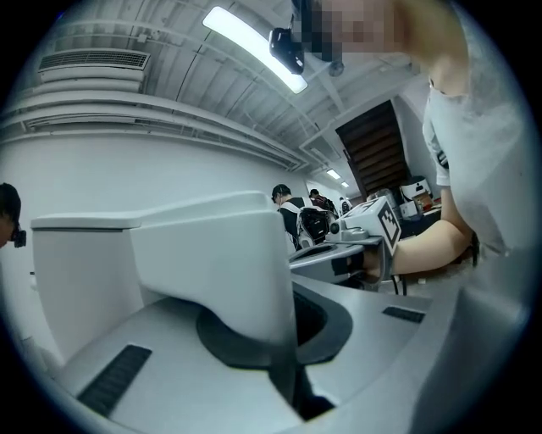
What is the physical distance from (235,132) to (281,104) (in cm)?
76.7

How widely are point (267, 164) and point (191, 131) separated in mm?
1366

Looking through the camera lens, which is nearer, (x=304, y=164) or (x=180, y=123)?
(x=180, y=123)

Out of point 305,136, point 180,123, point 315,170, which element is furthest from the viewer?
point 315,170

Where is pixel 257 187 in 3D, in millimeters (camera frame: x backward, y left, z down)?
(-1976, 224, -420)

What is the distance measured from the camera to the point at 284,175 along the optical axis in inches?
101.72

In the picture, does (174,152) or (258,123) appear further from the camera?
(258,123)

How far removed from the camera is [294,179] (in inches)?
111.65

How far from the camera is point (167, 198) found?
3.465 ft

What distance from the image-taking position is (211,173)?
58.53 inches

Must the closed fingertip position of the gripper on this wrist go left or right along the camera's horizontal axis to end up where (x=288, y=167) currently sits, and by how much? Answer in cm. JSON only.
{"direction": "right", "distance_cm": 32.9}

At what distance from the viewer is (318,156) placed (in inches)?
102.83

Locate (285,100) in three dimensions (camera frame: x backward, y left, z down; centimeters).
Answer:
(-142.0, -18.9, -158.0)

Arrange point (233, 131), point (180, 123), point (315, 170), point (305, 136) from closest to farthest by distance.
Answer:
point (180, 123) → point (233, 131) → point (305, 136) → point (315, 170)

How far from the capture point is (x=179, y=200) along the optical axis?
1139mm

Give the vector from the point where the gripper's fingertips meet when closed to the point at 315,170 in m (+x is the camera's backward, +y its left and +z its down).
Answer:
(-3.004, -1.110, -1.181)

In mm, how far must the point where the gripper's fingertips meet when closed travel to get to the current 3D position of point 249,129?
1832

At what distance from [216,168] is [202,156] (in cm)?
23.8

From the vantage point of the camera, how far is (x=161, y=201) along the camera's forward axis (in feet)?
3.316

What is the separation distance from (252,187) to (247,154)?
639mm

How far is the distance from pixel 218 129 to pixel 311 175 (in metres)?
2.545

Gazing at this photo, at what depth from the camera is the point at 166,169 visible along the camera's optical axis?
110.5 cm

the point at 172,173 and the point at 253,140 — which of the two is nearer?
the point at 172,173

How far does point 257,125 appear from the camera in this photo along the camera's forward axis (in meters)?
1.740

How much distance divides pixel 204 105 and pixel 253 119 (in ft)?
2.356

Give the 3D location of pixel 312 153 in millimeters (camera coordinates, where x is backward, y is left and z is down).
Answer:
(-2456, -831, -1264)
